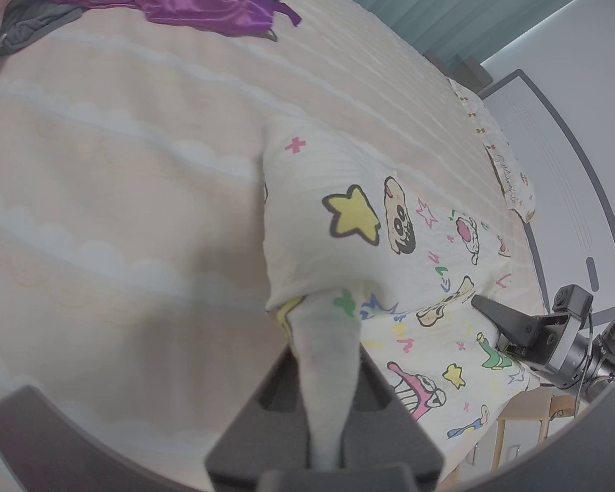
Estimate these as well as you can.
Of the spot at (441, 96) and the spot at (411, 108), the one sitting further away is the spot at (441, 96).
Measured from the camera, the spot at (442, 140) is 0.350 m away.
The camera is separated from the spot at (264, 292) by 0.117 m.
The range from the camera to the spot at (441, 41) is 0.880 m.
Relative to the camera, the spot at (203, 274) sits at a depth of 0.104 m.
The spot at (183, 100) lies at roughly 0.116 m from the camera.
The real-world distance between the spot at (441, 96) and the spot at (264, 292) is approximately 0.844 m.
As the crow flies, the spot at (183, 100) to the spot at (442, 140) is 0.446 m.
